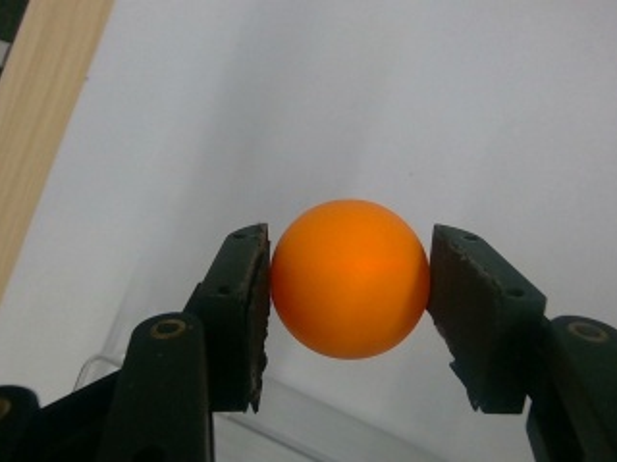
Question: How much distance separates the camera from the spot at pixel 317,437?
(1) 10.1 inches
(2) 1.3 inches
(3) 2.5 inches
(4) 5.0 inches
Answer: (1) 10.1 inches

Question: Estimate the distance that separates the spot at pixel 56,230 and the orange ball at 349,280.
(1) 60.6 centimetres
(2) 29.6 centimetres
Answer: (2) 29.6 centimetres

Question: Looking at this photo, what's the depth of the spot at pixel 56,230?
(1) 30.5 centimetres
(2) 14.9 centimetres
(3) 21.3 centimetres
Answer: (1) 30.5 centimetres

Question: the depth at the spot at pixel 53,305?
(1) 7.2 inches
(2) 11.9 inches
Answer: (2) 11.9 inches

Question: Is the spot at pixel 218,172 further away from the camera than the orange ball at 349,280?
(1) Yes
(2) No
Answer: (1) Yes

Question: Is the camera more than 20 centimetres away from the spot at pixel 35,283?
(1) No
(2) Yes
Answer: (2) Yes

